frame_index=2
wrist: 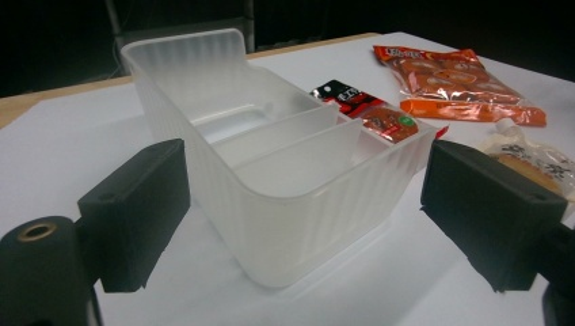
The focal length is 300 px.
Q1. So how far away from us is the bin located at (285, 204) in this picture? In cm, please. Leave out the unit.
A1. 12

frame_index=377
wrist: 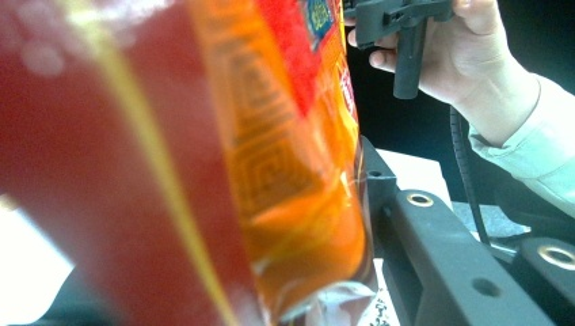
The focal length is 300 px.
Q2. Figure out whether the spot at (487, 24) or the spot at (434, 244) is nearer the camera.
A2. spot at (434, 244)

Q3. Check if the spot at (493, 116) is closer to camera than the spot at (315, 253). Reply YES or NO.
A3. NO

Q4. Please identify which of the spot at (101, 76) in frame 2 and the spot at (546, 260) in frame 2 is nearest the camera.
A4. spot at (546, 260) in frame 2

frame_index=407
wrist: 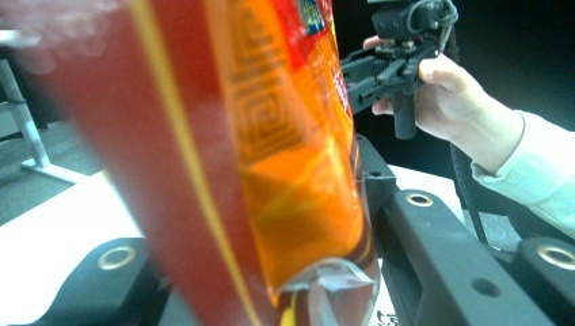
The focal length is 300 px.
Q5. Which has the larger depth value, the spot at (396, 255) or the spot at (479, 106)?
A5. spot at (479, 106)

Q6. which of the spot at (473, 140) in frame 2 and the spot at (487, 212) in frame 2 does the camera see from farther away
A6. spot at (473, 140) in frame 2

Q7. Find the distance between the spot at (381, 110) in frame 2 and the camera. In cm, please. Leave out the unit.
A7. 34

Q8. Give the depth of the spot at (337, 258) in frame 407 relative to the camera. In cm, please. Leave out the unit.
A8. 6

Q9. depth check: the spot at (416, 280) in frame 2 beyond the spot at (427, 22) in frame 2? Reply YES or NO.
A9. NO

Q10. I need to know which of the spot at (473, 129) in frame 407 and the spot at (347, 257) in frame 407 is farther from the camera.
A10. spot at (473, 129) in frame 407

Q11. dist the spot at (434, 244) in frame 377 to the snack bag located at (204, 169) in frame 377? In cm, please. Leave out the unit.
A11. 5

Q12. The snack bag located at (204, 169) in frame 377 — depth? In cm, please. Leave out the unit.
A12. 5

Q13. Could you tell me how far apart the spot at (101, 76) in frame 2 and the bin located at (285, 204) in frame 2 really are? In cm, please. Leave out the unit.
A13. 219

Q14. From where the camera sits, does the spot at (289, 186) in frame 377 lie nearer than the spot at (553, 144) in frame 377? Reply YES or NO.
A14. YES

